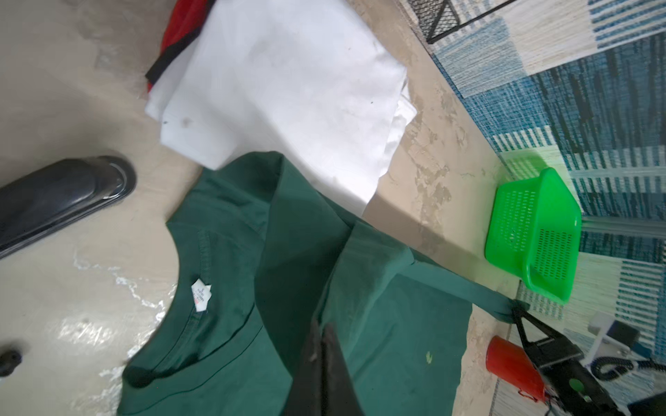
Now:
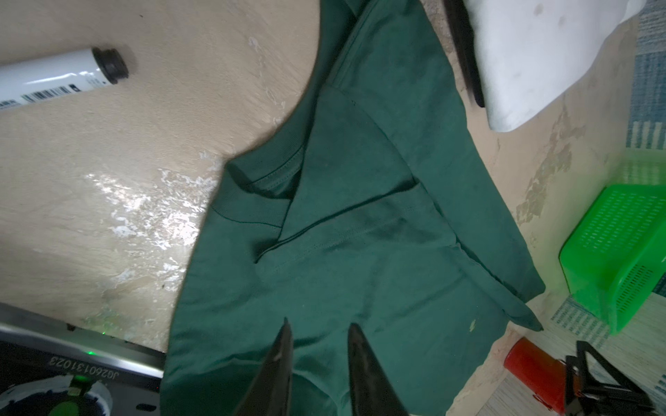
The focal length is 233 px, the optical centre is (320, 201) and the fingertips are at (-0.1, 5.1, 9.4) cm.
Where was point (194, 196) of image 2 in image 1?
[103, 406]
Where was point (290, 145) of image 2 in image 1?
[178, 326]
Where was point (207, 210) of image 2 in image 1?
[116, 413]
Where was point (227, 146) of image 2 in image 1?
[123, 355]
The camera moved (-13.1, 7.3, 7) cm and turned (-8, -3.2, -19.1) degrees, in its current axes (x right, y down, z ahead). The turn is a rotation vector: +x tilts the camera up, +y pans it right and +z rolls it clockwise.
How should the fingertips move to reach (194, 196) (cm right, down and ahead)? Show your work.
In image 1: (103, 406)
Lens distortion: small
Without the rotation = (103, 406) rotated by (8, 3.2, 19.1) degrees = (100, 280)
Parallax in x = 100 - 194 = -94 px
Pixels from centre = 100 - 320 = -220 px
Depth = (focal length * move right - pixels from centre * move ahead) / parallax = (233 * (-13.1) - (-220) * 7) / (-94) = (-3052.3 - (-1540)) / (-94) = -1512.3 / (-94) = 16.1 cm
Right of the camera = (x - centre x) * depth / focal length = (194 - 320) * 16.1 / 233 = -8.7 cm
Down from the camera = (y - centre y) * depth / focal length = (196 - 201) * 16.1 / 233 = -0.3 cm
From the fingertips = (right, down, depth) - fingertips = (-8.7, -0.3, 16.1) - (-0.1, 5.1, 9.4) = (-8.6, -5.4, 6.7) cm
Would the fingertips close on that exact spot? no
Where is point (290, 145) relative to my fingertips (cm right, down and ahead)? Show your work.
In image 1: (178, 326)
Lens distortion: small
Without the rotation = (178, 326) rotated by (8, 3.2, 19.1) degrees = (176, 238)
Parallax in x = 176 - 290 = -114 px
Pixels from centre = 176 - 320 = -144 px
Depth = (focal length * move right - pixels from centre * move ahead) / parallax = (233 * (-13.1) - (-144) * 7) / (-114) = (-3052.3 - (-1008)) / (-114) = -2044.3 / (-114) = 17.9 cm
Right of the camera ≈ -2.3 cm
Down from the camera ≈ -4.0 cm
From the fingertips = (right, down, depth) - fingertips = (-2.3, -4.0, 17.9) - (-0.1, 5.1, 9.4) = (-2.2, -9.1, 8.5) cm
Would the fingertips close on that exact spot? no
